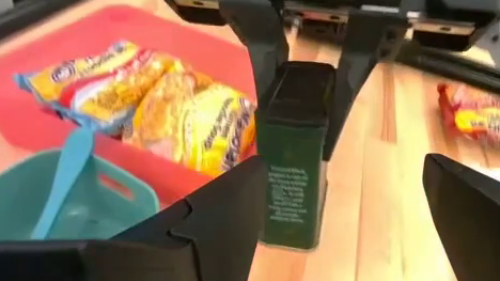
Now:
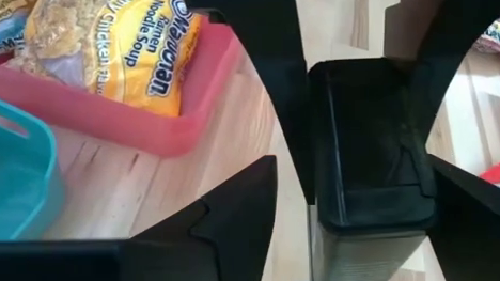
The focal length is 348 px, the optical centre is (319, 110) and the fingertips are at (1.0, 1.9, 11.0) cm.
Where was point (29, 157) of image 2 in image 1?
[132, 217]
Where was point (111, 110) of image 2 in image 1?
[193, 181]
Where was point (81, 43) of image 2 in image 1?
[173, 129]
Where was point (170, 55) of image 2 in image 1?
[237, 140]
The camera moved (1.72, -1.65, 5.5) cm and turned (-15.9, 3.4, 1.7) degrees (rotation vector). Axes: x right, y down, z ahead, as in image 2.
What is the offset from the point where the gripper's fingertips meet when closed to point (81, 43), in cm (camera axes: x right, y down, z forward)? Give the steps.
Same point in image 1: (173, 129)
Lens distortion: small
With the camera's turn undone = (173, 129) rotated by (15.9, -3.4, -1.7) degrees = (144, 35)
Shift in x = 144 - 81 = 63 px
Pixels from centre = 144 - 319 = -175 px
Depth = (focal length · move right - pixels from centre · move ahead) / shift = (348 · 1.72 - (-175) · 5.5) / 63 = (598.56 - (-962.5)) / 63 = 1561.06 / 63 = 24.8 cm
Right of the camera ≈ -17.2 cm
Down from the camera ≈ -4.8 cm
From the fingertips = (right, down, depth) - fingertips = (-17.2, -4.8, 24.8) - (1.0, 1.9, 11.0) = (-18.2, -6.7, 13.8) cm
If I closed now, would that point be between the fingertips? no
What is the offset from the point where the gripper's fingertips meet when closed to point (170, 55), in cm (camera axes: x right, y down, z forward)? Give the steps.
Same point in image 1: (237, 140)
Lens distortion: small
With the camera's turn undone = (237, 140) rotated by (15.9, -3.4, -1.7) degrees = (213, 45)
Shift in x = 213 - 170 = 43 px
Pixels from centre = 213 - 319 = -106 px
Depth = (focal length · move right - pixels from centre · move ahead) / shift = (348 · 1.72 - (-106) · 5.5) / 43 = (598.56 - (-583)) / 43 = 1181.56 / 43 = 27.5 cm
Right of the camera = (x - centre x) · depth / focal length = (170 - 319) · 27.5 / 348 = -11.8 cm
Down from the camera = (y - centre y) · depth / focal length = (55 - 110) · 27.5 / 348 = -4.3 cm
From the fingertips = (right, down, depth) - fingertips = (-11.8, -4.3, 27.5) - (1.0, 1.9, 11.0) = (-12.8, -6.2, 16.5) cm
If I closed now, would that point be between the fingertips? no
